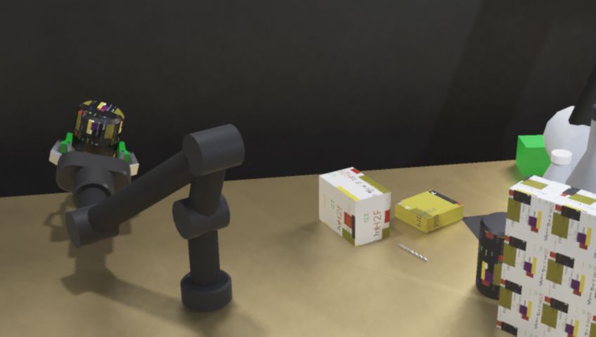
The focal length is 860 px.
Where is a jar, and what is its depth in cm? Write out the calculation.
Location: (97, 128)
Opposite edges: (75, 123), (120, 132)
Size in the image = sqrt((120 - 75)^2 + (132 - 123)^2) = 46 px
Real size ≈ 7.8 cm
Depth = focal length * real size / size in the image = 860 * 7.8 / 46 = 145.8 cm
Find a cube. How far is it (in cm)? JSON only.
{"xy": [532, 155], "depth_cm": 163.2}
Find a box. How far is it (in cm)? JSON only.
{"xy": [354, 206], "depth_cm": 138.0}
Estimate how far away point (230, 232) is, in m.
1.460
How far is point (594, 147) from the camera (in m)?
1.135
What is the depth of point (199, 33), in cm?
172.9
